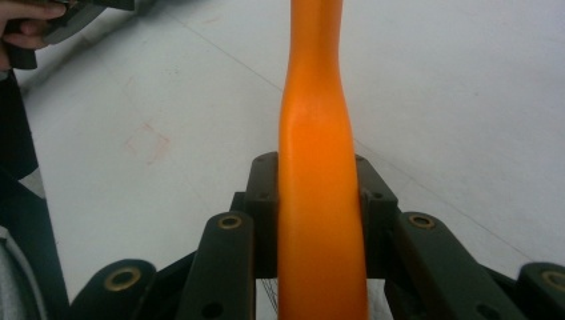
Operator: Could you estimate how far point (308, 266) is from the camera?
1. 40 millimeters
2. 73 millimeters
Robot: 2.
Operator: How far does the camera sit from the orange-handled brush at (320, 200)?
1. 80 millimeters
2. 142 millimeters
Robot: 1.
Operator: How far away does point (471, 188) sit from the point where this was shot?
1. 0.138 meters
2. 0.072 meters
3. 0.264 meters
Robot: 1.
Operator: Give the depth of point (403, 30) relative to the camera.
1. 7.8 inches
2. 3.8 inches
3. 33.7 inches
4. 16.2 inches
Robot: 1.
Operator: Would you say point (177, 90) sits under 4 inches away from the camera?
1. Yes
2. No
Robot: 2.
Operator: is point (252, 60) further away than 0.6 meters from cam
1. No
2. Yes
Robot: 1.
